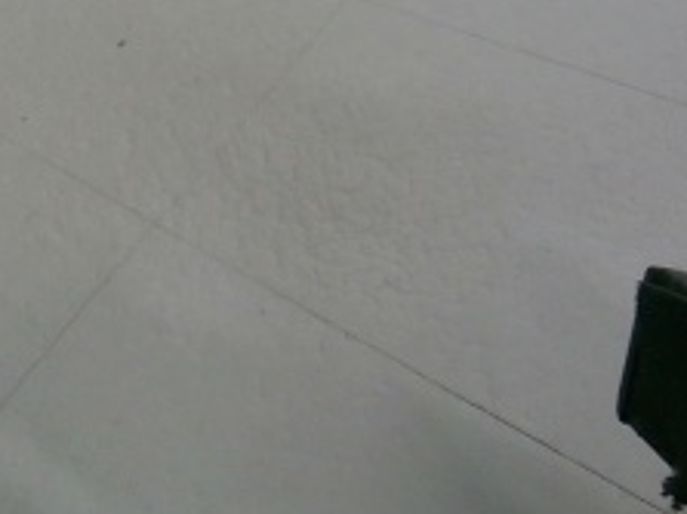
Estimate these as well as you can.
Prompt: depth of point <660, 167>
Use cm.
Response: Maybe 17.0 centimeters.

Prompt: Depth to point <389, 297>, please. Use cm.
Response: Roughly 15.3 centimeters from the viewpoint.

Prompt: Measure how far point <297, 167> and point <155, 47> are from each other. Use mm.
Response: Approximately 63 millimeters.

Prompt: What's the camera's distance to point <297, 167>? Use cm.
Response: Somewhere near 17.1 centimeters.

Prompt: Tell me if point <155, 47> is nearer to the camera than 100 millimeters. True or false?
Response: False.

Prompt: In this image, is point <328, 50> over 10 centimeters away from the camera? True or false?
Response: True.

